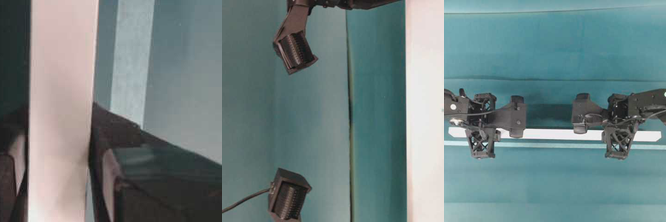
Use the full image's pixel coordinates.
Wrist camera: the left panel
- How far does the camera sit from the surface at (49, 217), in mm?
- Close to 137 millimeters.
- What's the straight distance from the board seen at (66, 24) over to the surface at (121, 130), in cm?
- Approximately 2.7 centimeters.
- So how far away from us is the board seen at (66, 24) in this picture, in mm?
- It's 122 millimeters away.
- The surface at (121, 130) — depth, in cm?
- The surface at (121, 130) sits about 12.5 centimeters away.
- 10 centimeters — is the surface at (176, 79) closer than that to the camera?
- No.
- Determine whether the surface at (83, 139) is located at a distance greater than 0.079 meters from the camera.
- Yes.
